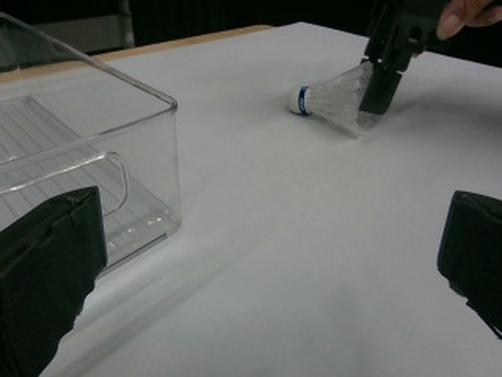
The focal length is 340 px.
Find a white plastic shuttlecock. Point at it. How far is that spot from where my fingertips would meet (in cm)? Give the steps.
Where the fingertips would meet: pixel (270, 208), depth ≈ 11.2 cm
White plastic shuttlecock: pixel (328, 99), depth ≈ 31.0 cm
Forward = object depth − fingertip depth = 31.0 − 11.2 = 19.8 cm
Right of the fingertips ≈ 7.2 cm
Down from the fingertips ≈ -8.7 cm
Distance = √(forward² + right² + down²) = √(19.8² + 7.2² + (-8.7)²) = 22.8 cm
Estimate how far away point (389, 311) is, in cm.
16.6
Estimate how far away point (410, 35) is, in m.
0.26
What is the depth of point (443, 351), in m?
0.15
